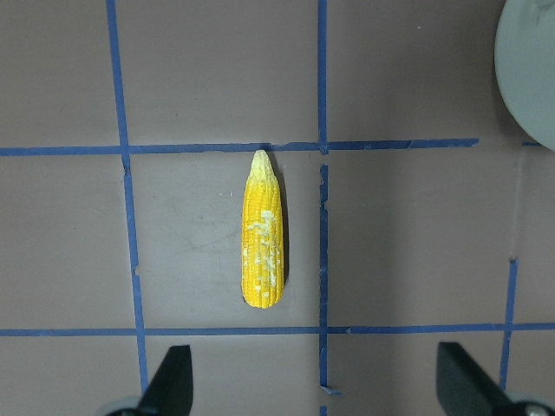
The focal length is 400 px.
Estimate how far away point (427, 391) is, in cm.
54.1
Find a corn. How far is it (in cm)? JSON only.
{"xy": [263, 221], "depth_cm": 45.4}
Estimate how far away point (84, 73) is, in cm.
46.8
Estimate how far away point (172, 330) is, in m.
0.529
